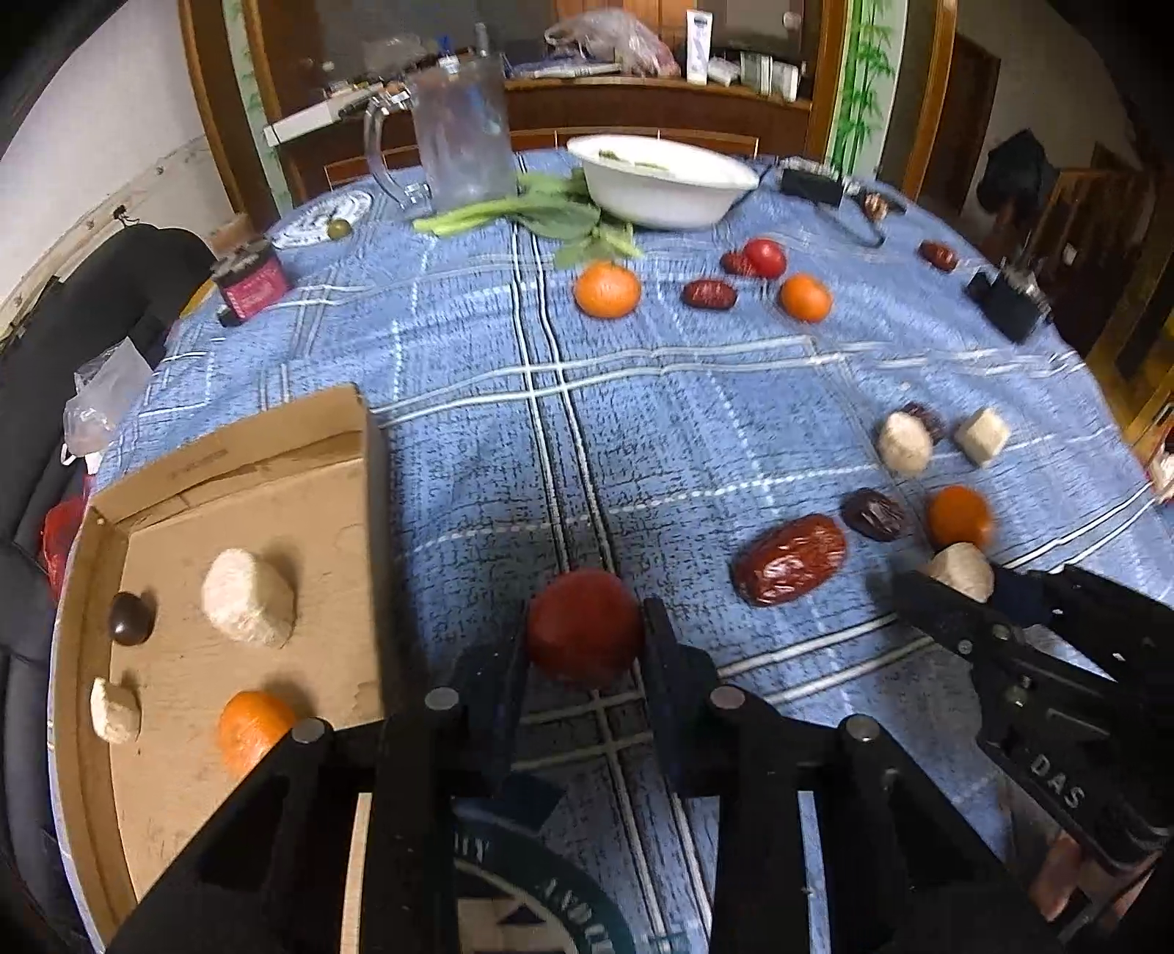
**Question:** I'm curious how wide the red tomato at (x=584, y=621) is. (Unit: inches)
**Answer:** 1.1 inches or so.

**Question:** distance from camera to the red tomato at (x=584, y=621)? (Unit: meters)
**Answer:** Maybe 0.102 meters.

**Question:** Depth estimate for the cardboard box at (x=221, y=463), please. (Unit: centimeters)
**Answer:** The cardboard box at (x=221, y=463) sits about 16.2 centimeters away.

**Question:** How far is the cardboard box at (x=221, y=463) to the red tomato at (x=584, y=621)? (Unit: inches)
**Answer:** Best guess: 7.4 inches.

